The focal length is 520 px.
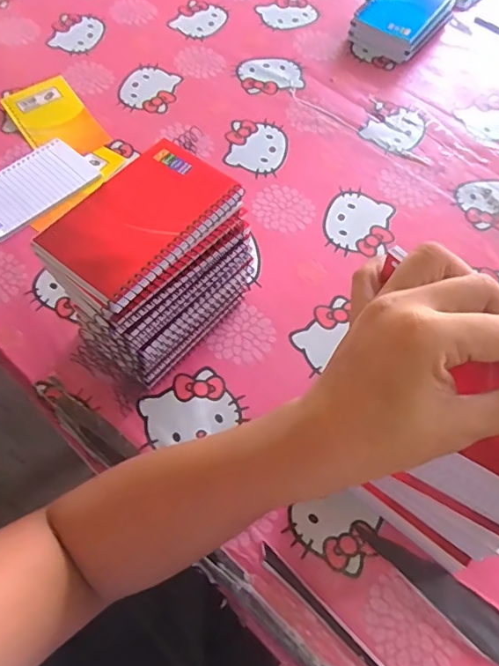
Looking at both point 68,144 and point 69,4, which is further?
point 69,4

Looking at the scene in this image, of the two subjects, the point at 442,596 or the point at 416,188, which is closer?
the point at 442,596

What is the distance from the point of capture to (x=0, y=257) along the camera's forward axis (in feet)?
1.696

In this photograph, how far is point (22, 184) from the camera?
1.922 feet

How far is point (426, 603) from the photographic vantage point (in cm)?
37.8

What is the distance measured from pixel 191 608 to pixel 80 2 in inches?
30.90

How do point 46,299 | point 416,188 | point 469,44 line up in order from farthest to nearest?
point 469,44
point 416,188
point 46,299

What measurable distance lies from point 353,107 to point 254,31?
0.196 meters

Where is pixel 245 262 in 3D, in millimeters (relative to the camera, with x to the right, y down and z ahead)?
(-4, -59, 439)

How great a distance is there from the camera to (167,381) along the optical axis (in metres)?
0.456

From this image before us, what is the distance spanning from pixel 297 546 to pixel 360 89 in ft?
1.786

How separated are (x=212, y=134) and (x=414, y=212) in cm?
24.7

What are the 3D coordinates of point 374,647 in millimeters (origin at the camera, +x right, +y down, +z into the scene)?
(87, 218, 365)

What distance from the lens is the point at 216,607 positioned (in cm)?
52.3

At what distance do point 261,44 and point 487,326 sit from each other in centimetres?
62.5

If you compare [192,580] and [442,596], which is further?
[192,580]

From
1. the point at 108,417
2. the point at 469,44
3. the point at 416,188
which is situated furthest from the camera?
the point at 469,44

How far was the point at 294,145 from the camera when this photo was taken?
1.994ft

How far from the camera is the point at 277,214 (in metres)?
0.555

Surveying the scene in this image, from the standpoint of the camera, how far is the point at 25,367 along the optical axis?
45.0 centimetres

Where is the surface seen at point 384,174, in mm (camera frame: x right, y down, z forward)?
(150, -176, 582)

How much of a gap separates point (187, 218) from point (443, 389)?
21.6cm

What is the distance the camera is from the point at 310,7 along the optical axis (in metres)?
0.745
